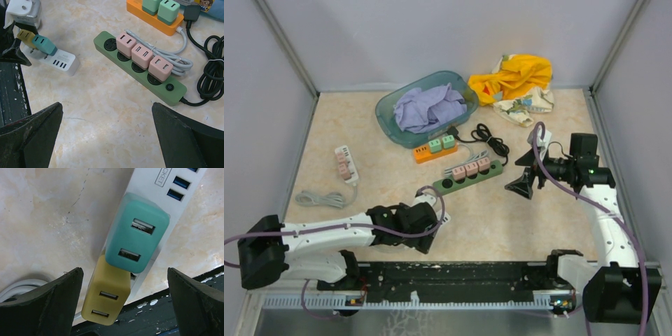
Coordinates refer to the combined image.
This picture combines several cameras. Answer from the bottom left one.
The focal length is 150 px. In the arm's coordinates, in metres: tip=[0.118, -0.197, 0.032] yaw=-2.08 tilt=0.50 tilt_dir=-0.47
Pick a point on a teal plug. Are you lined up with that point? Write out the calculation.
Teal plug: pixel (136, 238)
Spot straight below the gripper: (124, 271)
Offset right in the picture: about 0.008 m
Offset up in the picture: about 0.049 m
Picture right, in the arm's axes = (cos(yaw), sin(yaw)) = (cos(-2.08), sin(-2.08)) = (-0.487, -0.873)
Picture up, in the arm's axes = (-sin(yaw), cos(yaw)) = (0.873, -0.487)
Move = offset right * picture right + offset up * picture up = 0.008 * (-0.487, -0.873) + 0.049 * (0.873, -0.487) = (0.039, -0.031) m
Goal = tip + move = (0.118, -0.197) + (0.039, -0.031) = (0.157, -0.228) m
Length of the move = sqrt(0.039^2 + (-0.031)^2) = 0.050 m
Lined up (within 0.02 m)? 0.050 >= 0.02, so no
